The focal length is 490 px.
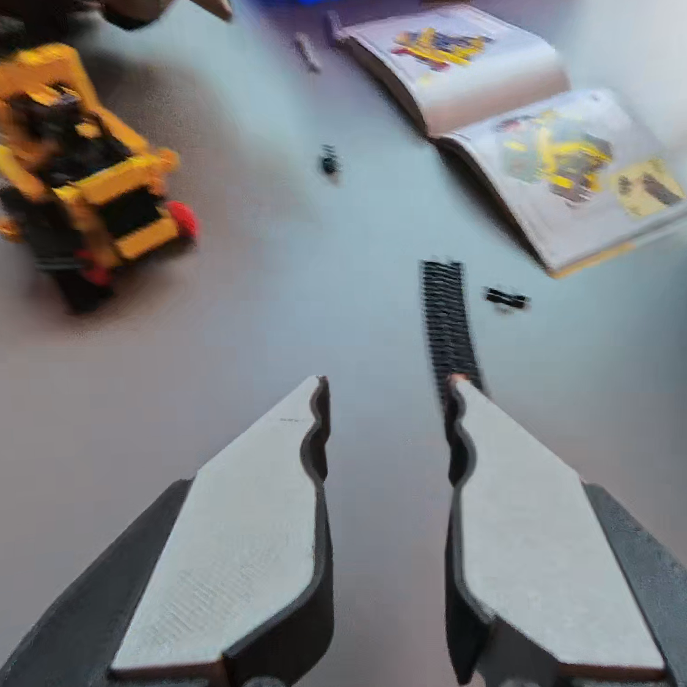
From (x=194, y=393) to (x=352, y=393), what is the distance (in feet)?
0.220

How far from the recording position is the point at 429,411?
20.2cm

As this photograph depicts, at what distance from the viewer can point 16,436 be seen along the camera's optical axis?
0.208m

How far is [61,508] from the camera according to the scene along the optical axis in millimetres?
188

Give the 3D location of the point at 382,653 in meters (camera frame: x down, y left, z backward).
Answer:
(0.104, -0.013, -0.148)

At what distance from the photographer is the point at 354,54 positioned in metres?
0.363

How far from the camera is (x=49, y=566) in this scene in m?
0.175

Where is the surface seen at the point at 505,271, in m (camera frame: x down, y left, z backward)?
(-0.033, -0.082, -0.246)

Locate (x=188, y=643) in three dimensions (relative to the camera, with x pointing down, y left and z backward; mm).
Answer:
(40, 20, -61)

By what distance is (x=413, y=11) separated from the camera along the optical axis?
1.302 feet

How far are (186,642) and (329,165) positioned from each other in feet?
0.877

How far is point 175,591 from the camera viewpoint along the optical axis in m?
0.069

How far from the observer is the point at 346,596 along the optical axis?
16.0cm

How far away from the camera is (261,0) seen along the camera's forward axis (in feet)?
1.347
